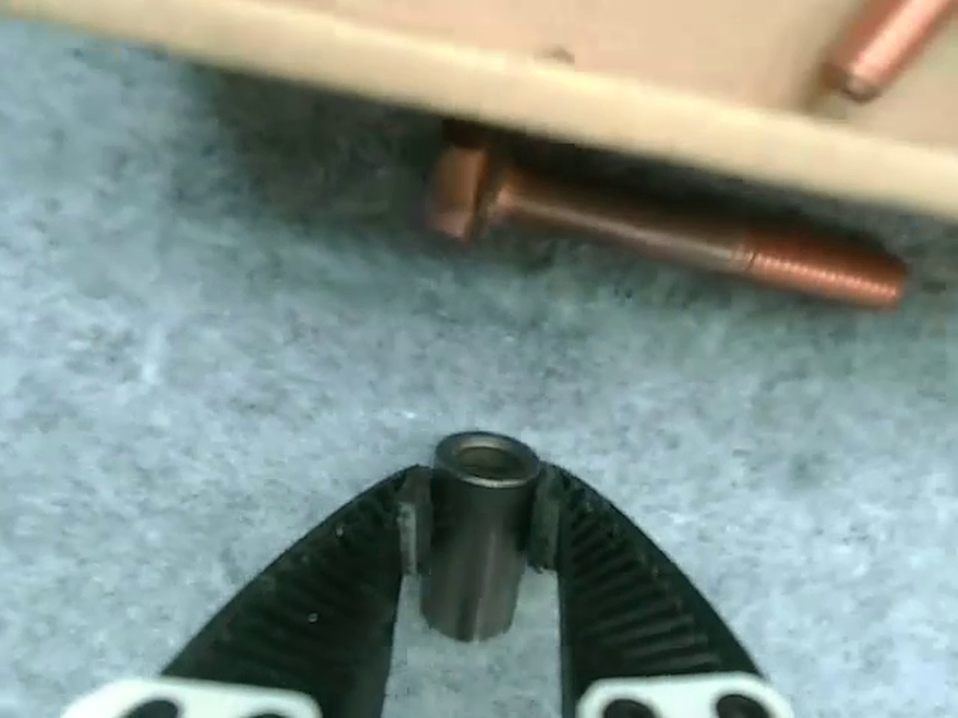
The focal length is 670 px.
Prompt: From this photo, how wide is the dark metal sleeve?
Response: 16 mm.

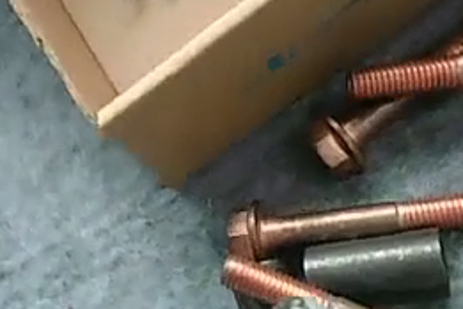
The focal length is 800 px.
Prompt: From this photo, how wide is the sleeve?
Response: 15 mm.

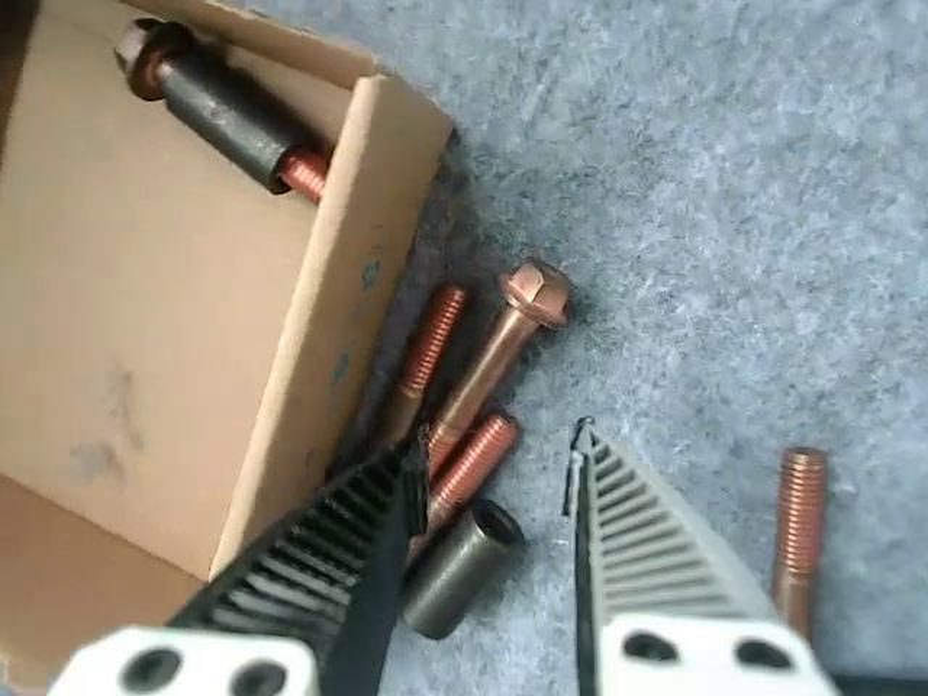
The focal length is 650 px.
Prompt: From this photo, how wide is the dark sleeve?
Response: 17 mm.

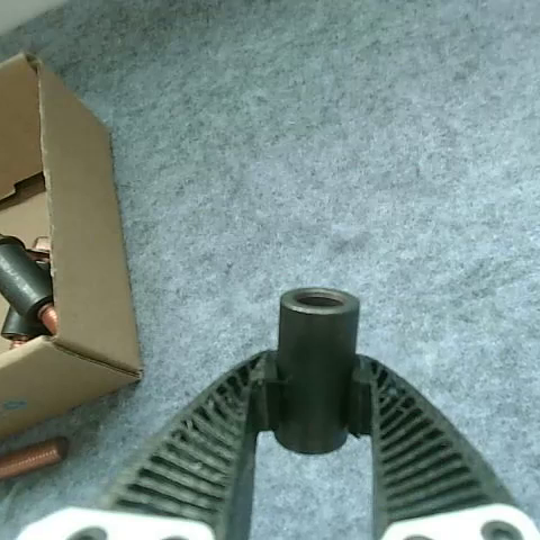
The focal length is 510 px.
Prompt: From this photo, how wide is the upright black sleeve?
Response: 17 mm.

